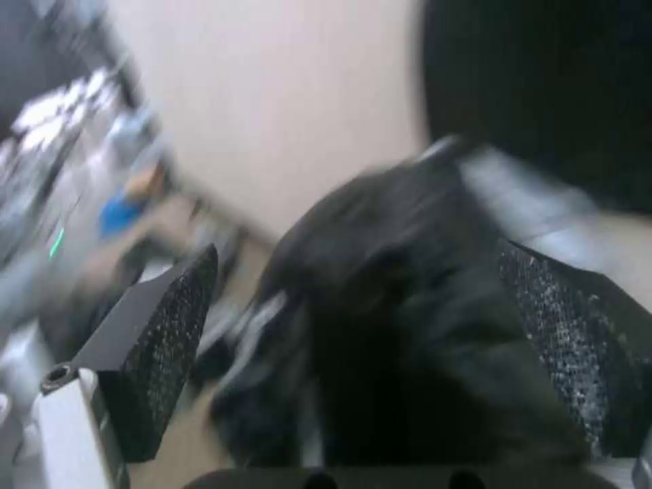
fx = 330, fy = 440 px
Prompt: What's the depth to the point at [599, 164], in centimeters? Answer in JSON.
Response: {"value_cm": 36.1}

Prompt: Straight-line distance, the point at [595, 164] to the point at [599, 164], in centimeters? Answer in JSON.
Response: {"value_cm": 0.3}

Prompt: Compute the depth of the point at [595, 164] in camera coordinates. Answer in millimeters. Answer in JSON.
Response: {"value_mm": 364}

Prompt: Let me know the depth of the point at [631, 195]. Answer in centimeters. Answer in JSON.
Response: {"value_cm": 36.0}

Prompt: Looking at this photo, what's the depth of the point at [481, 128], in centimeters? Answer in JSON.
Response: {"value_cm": 42.5}

